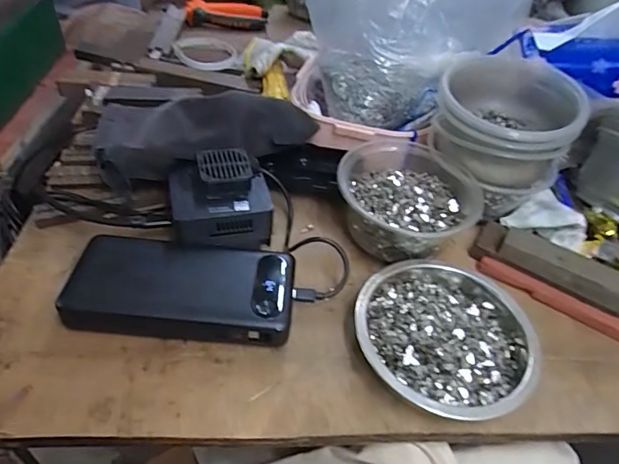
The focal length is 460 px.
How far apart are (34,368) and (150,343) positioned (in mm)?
71

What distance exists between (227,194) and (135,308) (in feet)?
0.37

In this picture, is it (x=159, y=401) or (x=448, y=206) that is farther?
(x=448, y=206)

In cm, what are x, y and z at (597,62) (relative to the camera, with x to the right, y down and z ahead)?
(25.8, -15.2, 41.0)

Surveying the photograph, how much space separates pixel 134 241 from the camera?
350 millimetres

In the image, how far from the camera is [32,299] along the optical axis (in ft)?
1.08

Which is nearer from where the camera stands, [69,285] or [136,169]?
[69,285]

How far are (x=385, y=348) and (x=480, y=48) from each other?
0.36 meters

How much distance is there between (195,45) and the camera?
2.078 ft

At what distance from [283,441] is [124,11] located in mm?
1034

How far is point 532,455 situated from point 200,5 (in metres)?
0.74

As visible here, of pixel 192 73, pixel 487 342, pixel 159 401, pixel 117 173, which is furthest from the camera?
pixel 192 73

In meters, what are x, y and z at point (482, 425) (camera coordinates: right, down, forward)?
(0.111, 0.124, 0.293)

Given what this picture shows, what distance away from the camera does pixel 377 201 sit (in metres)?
0.36

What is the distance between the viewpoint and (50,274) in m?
0.35

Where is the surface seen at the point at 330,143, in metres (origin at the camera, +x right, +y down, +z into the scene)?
(0.021, -0.087, 0.451)

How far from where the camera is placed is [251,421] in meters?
0.28

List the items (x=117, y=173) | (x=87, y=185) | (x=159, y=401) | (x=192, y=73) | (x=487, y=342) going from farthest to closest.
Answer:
(x=192, y=73) → (x=87, y=185) → (x=117, y=173) → (x=487, y=342) → (x=159, y=401)

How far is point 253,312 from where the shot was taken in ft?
1.01

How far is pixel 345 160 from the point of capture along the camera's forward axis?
394 mm

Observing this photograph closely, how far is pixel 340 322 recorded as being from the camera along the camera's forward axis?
0.34m

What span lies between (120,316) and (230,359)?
7.8 cm
